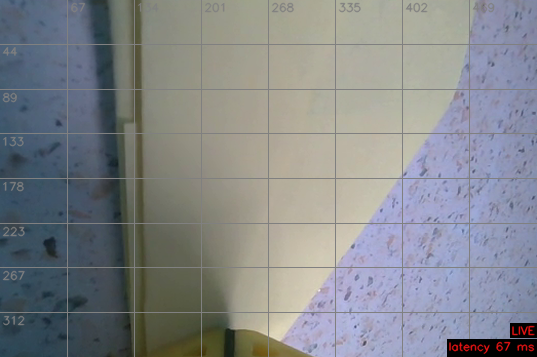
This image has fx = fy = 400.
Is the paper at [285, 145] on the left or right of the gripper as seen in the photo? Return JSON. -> {"result": "right"}
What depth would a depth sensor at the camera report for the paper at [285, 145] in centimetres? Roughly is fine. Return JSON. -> {"result_cm": 8}
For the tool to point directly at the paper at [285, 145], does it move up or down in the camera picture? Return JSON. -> {"result": "up"}
